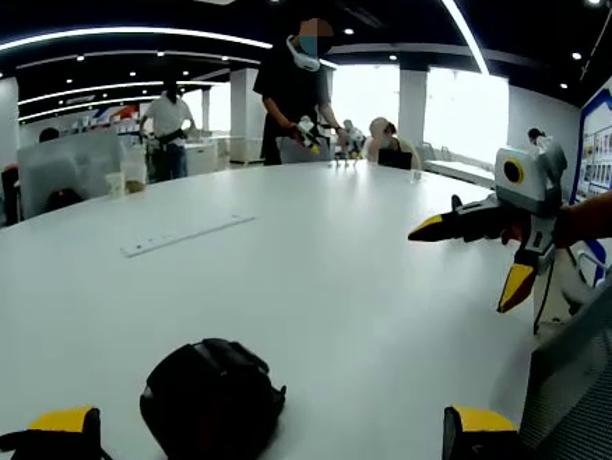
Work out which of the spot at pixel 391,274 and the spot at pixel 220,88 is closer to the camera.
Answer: The spot at pixel 391,274.
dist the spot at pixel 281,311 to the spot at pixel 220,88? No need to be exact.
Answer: 7.0 m.
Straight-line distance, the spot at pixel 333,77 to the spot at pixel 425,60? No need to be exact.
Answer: 2.3 m.
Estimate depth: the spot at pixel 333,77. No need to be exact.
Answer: 6.4 m.
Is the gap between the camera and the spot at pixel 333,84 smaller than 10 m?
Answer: Yes.
